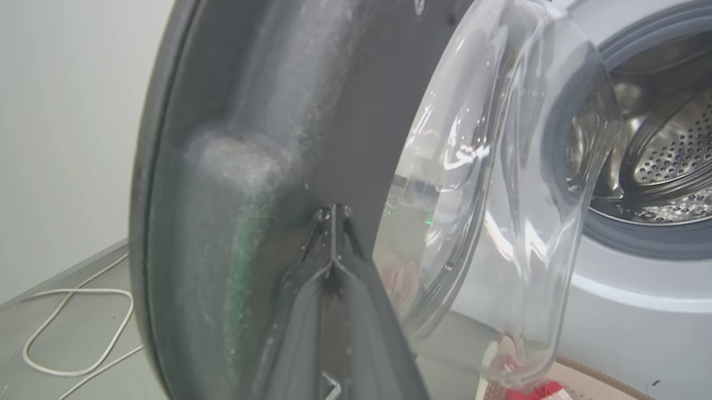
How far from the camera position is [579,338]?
1.843ft

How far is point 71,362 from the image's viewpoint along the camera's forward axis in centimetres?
56.7

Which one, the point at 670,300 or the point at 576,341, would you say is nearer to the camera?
the point at 670,300

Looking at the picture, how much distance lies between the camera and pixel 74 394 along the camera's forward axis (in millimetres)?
524

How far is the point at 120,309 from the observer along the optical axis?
0.682 metres

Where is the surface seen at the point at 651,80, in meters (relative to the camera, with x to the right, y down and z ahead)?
(0.627, -0.253, 0.647)

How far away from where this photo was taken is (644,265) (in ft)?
1.561

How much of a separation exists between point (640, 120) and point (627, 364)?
513 millimetres

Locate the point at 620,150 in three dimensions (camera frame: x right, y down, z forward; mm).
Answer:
(620, -117, 728)

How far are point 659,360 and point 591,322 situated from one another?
0.123 meters

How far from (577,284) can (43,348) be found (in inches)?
41.20

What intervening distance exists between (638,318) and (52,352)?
1098mm

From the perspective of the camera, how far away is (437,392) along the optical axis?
0.583 meters

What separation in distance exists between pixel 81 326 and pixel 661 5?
113.7 cm

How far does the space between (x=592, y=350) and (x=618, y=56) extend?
0.497 metres

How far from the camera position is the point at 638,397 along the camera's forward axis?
45.2cm

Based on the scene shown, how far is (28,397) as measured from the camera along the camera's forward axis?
1.655 ft

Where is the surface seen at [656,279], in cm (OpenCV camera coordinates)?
(46.2, 12.2, 47.5)

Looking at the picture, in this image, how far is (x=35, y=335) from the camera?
1.989 ft
